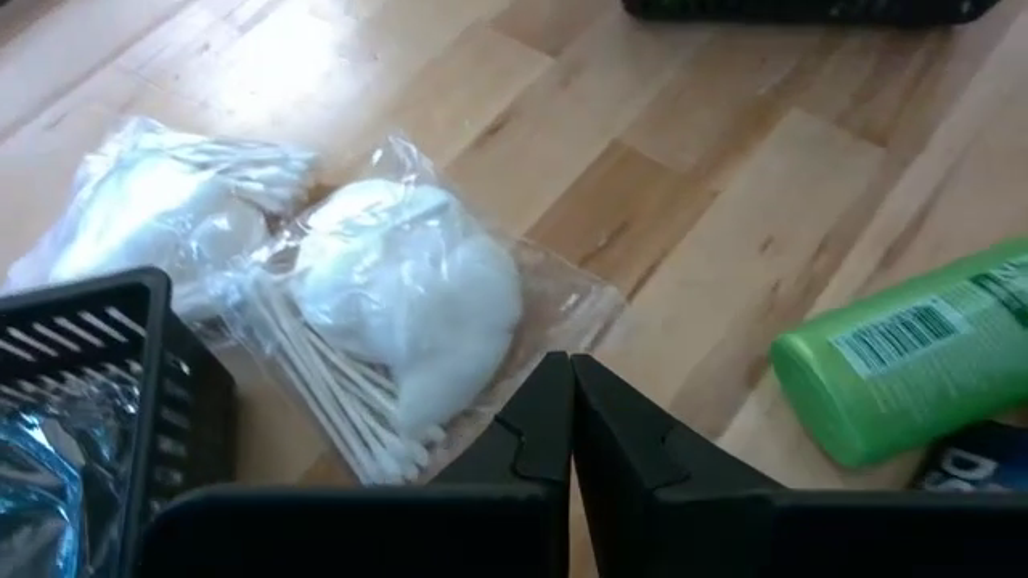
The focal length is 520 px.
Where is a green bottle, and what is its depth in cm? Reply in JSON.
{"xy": [901, 366], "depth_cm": 12.4}
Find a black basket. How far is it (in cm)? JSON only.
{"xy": [93, 326], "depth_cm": 13.7}
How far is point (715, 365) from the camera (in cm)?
15.5
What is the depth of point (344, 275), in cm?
15.0
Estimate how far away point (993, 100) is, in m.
0.182
